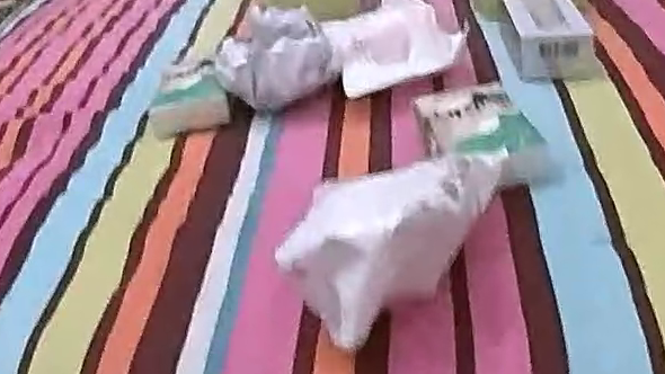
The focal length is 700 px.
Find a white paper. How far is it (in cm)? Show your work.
Location: (393, 43)
Edge pixels: (337, 55), (438, 19)
Apparent span = sqrt((438 - 337)^2 + (55 - 19)^2) = 107 px
True span ≈ 6.9 cm
Distance from the camera = focal length * true span / apparent span = 700 * 6.9 / 107 = 45.1 cm
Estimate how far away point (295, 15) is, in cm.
41.0
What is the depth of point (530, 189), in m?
0.330
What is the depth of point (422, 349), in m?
0.262
